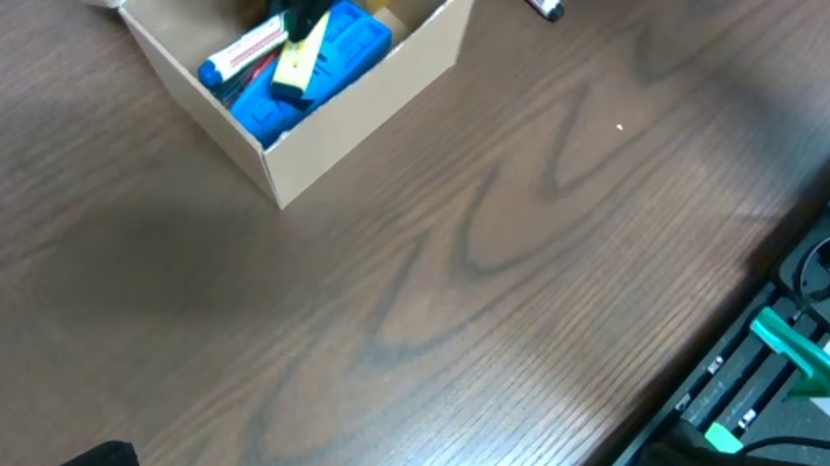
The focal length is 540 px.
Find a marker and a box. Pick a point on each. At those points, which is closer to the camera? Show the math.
Marker: at (269, 35), depth ≈ 32.8 cm
Box: at (186, 22), depth ≈ 37.6 cm
Depths: 32.8 < 37.6
Answer: marker
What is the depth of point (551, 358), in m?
0.393
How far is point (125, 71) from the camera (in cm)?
42.6
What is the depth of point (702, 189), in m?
0.430
